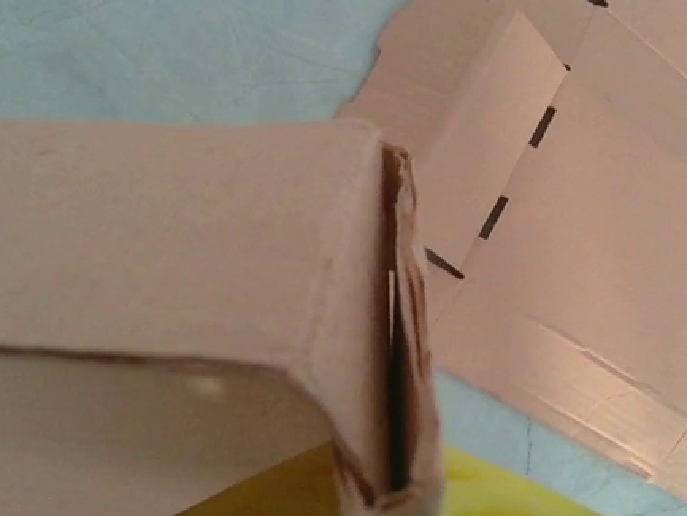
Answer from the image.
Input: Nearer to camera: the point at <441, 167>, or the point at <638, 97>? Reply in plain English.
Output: The point at <441, 167>, by the look of it.
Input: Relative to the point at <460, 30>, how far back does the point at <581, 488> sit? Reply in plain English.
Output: 44 mm farther.
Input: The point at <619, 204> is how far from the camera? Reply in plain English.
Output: 274 mm, roughly.
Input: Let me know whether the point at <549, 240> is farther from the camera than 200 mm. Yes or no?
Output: Yes.
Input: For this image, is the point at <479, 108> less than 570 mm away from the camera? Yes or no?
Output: Yes.
